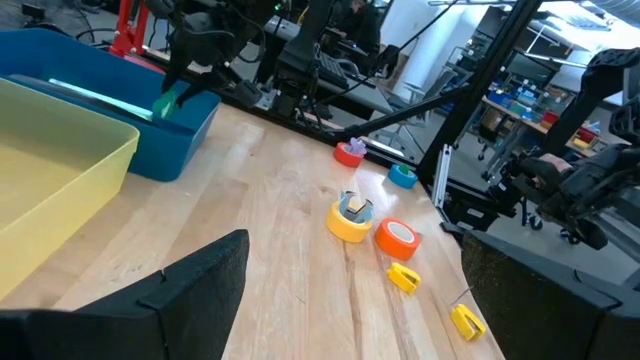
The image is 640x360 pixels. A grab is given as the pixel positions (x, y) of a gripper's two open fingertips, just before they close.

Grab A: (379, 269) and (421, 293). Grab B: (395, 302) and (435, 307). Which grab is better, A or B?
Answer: A

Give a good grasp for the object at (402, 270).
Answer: [[371, 262], [429, 299]]

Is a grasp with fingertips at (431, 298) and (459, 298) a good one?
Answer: No

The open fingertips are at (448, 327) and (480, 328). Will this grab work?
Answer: Yes

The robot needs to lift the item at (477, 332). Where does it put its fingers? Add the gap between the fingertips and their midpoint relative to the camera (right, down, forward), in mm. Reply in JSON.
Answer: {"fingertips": [[447, 297], [482, 359]], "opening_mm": 83, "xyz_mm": [164, 166, 376]}

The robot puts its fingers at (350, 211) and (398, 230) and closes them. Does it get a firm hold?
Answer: No

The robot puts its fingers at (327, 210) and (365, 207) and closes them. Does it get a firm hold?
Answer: Yes

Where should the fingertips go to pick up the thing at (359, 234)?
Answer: [[327, 203], [378, 224]]

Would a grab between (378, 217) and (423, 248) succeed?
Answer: No

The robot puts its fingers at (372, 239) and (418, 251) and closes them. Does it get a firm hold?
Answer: Yes

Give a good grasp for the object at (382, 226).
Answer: [[370, 226], [418, 258]]

